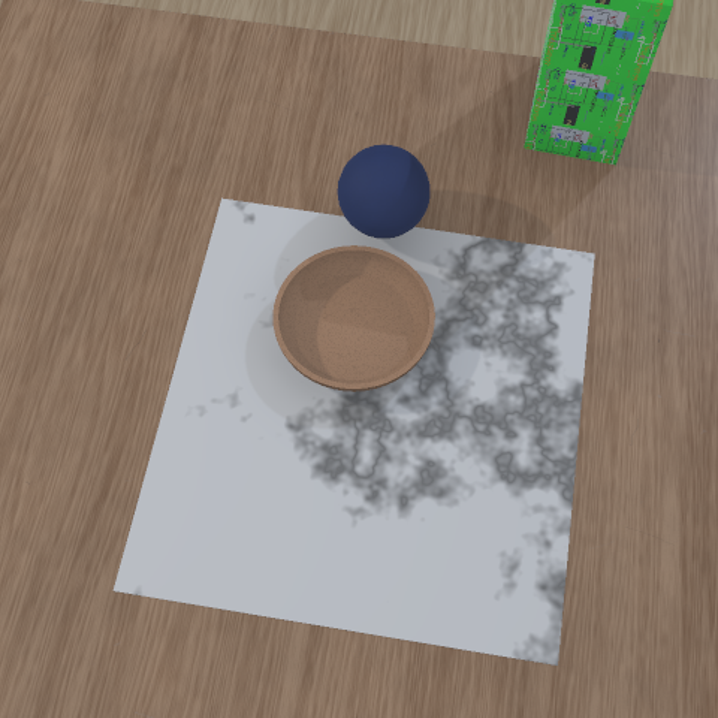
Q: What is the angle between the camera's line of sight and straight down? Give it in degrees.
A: Approximately 26°
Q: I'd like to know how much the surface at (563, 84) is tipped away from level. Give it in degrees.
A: Approximately 90°
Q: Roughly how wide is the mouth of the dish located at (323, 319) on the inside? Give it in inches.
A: Approximately 3.5 in
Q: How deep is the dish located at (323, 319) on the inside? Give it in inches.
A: Approximately 0.6 in
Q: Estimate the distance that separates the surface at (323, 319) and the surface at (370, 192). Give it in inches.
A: Approximately 3.2 in
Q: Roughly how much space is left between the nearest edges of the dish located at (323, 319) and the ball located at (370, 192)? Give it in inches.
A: Approximately 0.3 in
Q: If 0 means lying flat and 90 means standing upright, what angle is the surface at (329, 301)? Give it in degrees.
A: Approximately 0°
